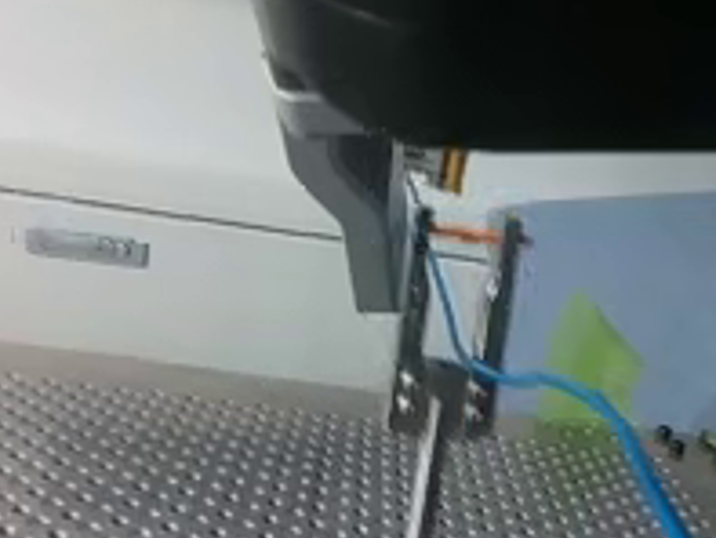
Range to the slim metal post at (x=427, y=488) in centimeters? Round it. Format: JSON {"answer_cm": 32}
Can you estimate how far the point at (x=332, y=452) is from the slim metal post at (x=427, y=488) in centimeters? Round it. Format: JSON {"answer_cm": 29}
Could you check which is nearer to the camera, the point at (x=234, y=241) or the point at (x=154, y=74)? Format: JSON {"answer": "point at (x=234, y=241)"}
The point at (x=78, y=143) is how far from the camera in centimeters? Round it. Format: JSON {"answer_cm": 139}
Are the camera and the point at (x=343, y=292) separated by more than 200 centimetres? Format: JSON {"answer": false}
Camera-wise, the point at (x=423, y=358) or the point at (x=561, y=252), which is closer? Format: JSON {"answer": "point at (x=423, y=358)"}
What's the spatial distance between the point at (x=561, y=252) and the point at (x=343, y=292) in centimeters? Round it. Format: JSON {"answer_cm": 23}
